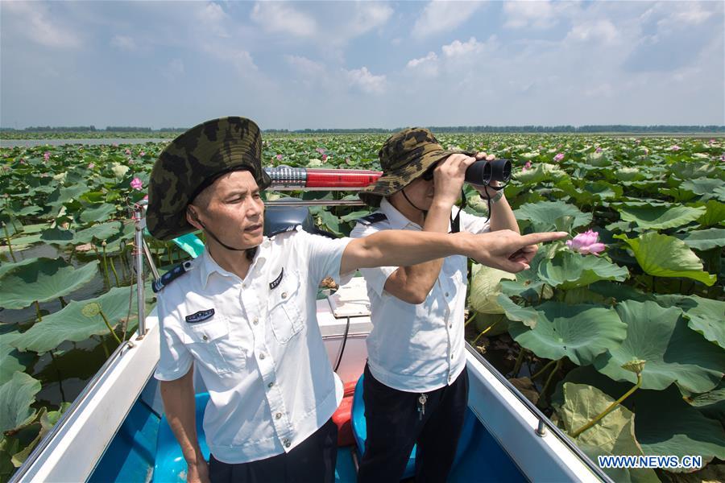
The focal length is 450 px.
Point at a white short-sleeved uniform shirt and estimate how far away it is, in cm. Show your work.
Location: (254, 344)
Endpoints: (245, 462), (264, 238)
Size in the image = √((264 - 245)² + (462 - 238)²) = 225 px
Physical size ≈ 48.9 cm
Depth = focal length · physical size / size in the image = 450 · 48.9 / 225 = 97.8 cm
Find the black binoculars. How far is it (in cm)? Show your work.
Location: (482, 172)
Endpoints: (422, 176), (510, 171)
Size in the image = √((510 - 422)² + (176 - 171)²) = 88 px
Physical size ≈ 19.9 cm
Depth = focal length · physical size / size in the image = 450 · 19.9 / 88 = 101.8 cm
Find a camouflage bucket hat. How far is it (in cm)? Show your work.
Location: (199, 169)
Endpoints: (146, 219), (252, 121)
Size in the image = √((252 - 146)² + (219 - 121)²) = 144 px
Physical size ≈ 29.5 cm
Depth = focal length · physical size / size in the image = 450 · 29.5 / 144 = 92.2 cm
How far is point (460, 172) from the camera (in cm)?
99.1
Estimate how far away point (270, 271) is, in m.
1.009
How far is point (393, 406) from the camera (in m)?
1.144
